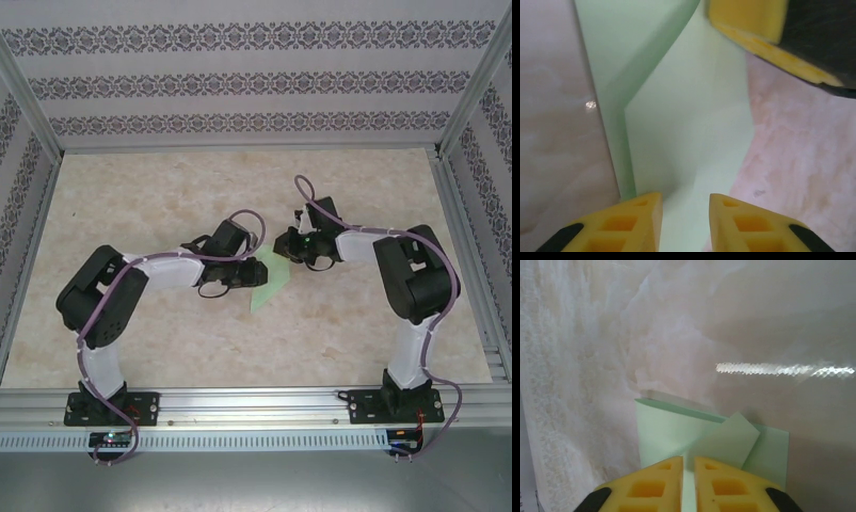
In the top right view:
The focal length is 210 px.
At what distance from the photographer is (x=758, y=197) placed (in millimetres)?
155

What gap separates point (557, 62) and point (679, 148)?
0.221ft

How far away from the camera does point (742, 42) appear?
4.03 inches

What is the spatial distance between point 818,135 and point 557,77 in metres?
0.22

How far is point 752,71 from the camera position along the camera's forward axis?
13.6 centimetres

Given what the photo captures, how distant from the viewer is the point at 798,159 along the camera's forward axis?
18.2cm

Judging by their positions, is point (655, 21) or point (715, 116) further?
point (715, 116)

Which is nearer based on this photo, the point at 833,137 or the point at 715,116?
the point at 715,116

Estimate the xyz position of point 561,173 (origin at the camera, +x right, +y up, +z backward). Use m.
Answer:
(-0.050, -0.018, -0.082)

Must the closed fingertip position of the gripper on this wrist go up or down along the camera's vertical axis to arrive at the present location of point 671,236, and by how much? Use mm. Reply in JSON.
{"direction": "down", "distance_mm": 27}

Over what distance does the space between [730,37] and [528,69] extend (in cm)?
8.9

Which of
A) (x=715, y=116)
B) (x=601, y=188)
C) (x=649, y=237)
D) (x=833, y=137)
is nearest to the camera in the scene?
(x=649, y=237)

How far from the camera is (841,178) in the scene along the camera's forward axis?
24.2 centimetres

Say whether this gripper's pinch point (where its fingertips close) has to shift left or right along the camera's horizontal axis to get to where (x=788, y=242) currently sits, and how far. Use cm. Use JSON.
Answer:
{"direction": "right", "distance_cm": 2.7}

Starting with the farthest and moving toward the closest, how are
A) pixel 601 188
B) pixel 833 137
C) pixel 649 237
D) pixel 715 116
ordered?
1. pixel 833 137
2. pixel 715 116
3. pixel 601 188
4. pixel 649 237

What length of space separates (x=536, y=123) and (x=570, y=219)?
0.04m

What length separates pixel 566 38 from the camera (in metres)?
0.08

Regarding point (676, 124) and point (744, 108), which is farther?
point (744, 108)

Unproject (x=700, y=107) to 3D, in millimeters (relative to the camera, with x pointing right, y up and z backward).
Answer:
(9, 11, -116)

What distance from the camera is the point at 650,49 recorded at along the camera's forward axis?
0.317 ft

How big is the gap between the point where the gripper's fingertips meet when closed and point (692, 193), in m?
0.03

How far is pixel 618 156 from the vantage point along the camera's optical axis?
0.09 meters

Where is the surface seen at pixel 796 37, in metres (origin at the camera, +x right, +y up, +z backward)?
(0.033, 0.027, -0.060)

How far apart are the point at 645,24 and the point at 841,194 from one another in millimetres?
289

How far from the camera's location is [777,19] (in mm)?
62

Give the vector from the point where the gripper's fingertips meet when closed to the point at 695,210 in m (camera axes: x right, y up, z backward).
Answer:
(0.006, -0.014, -0.029)
